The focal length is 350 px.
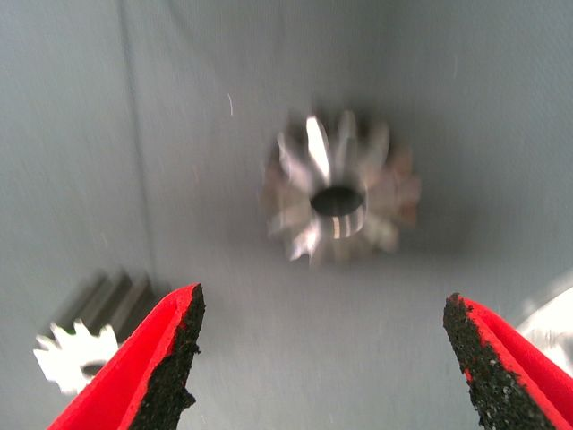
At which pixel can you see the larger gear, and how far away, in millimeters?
(86, 336), 123 millimeters

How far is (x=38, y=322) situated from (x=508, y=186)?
0.212 m

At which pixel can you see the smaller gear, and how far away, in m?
(340, 199), 0.098 m

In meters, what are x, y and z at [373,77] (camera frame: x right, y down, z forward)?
(0.024, -0.041, 0.101)

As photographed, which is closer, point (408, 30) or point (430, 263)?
point (408, 30)

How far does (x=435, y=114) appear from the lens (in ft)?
0.348

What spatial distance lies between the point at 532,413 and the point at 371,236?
0.054 m

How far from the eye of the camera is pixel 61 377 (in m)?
0.135

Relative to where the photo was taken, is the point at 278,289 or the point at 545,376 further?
the point at 278,289

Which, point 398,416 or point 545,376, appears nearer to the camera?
point 545,376

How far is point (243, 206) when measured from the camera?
0.127 m

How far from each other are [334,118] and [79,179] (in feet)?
0.303

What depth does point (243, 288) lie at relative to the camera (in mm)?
149

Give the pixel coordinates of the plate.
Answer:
(559, 313)

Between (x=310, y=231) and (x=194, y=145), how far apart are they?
1.89 inches

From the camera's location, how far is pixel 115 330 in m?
0.126

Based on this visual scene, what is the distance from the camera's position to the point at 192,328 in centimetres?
8.5

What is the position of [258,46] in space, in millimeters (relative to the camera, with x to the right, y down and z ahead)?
(-10, -49, 99)

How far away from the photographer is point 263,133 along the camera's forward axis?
0.366 ft

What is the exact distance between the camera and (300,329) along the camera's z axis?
0.160 meters
